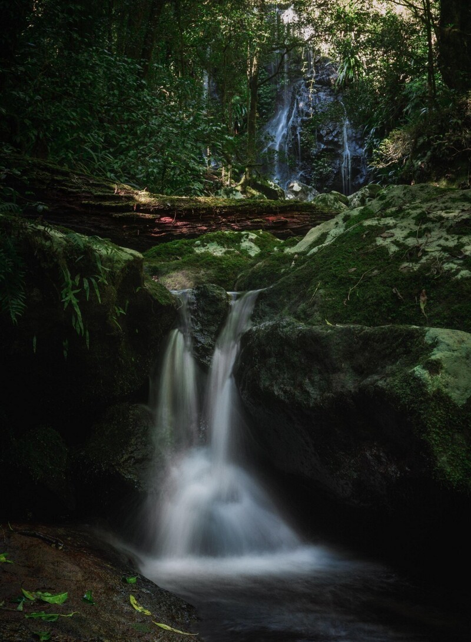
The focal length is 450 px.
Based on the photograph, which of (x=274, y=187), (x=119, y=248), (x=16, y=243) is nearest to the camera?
(x=16, y=243)

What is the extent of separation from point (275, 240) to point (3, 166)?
14.0 ft

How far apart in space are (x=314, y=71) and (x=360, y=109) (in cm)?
865

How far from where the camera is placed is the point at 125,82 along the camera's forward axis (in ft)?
27.7

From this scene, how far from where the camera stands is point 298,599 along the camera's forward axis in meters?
2.84

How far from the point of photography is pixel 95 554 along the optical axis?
2.87 m

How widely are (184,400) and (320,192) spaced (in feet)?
58.7

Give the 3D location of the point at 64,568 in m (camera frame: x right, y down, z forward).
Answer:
(-0.91, 1.32, 2.42)

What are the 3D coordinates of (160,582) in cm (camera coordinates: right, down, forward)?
(-51, 179, 311)

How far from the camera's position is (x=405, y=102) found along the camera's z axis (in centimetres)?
1535

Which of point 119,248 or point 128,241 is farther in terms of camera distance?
point 128,241

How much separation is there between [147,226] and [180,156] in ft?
8.01

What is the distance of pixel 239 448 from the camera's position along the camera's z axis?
4.23 metres

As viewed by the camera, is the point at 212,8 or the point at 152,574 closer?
the point at 152,574

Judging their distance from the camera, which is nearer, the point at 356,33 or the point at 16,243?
the point at 16,243

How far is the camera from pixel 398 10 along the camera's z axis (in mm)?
15859

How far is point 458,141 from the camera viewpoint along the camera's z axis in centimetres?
698

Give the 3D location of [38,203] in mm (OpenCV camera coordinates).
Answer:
(-1482, -884, 3418)

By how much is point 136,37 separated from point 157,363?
10.5 m

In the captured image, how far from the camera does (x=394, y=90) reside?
13.8m

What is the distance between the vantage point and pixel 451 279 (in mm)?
3625

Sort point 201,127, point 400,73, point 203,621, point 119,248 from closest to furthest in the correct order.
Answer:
1. point 203,621
2. point 119,248
3. point 201,127
4. point 400,73

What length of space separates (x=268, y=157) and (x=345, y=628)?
19168mm
